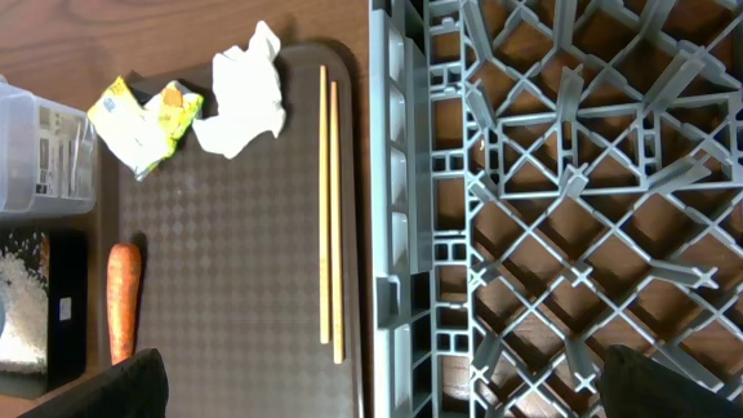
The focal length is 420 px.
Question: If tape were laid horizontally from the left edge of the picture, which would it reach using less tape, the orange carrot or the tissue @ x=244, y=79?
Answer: the orange carrot

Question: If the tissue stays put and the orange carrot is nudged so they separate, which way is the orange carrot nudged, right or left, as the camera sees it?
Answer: left

